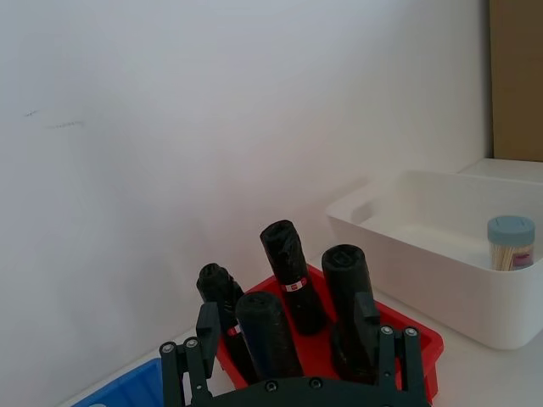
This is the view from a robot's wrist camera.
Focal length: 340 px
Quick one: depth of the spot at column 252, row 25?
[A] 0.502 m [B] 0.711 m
A
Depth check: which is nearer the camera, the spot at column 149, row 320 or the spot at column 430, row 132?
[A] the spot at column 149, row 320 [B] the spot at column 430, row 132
A
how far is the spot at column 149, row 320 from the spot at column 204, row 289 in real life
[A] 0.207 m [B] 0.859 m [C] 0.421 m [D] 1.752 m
A
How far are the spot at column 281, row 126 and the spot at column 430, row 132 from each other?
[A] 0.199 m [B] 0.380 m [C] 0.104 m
B
